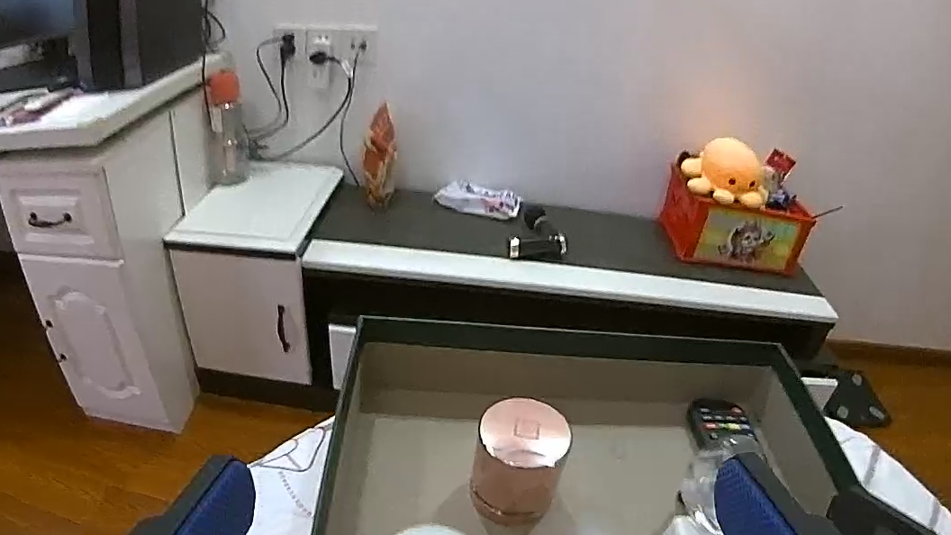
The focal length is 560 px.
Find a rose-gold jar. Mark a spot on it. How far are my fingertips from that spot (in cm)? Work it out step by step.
Where the fingertips would meet: pixel (478, 442), depth ≈ 13.1 cm
Rose-gold jar: pixel (520, 454), depth ≈ 25.2 cm
Forward = object depth − fingertip depth = 25.2 − 13.1 = 12.1 cm
Right of the fingertips ≈ 1.9 cm
Down from the fingertips ≈ 3.8 cm
Distance = √(forward² + right² + down²) = √(12.1² + 1.9² + 3.8²) = 12.8 cm
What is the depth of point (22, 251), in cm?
82.0
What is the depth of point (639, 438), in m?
0.337
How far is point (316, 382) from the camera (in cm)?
121.7
